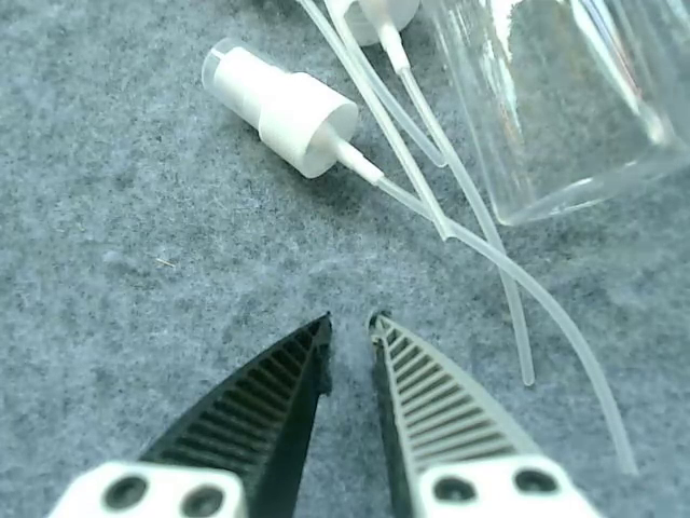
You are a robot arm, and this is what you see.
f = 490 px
Of the spot at pixel (92, 173) and the spot at pixel (377, 27), the one sitting further away is the spot at pixel (92, 173).
The vector from the spot at pixel (377, 27) to the spot at pixel (92, 173) has a length of 99 mm.
When the spot at pixel (57, 19) and the spot at pixel (403, 319) are compared by camera distance, the farther is the spot at pixel (57, 19).
The actual distance between the spot at pixel (57, 19) and the spot at pixel (440, 327) is close to 160 mm.
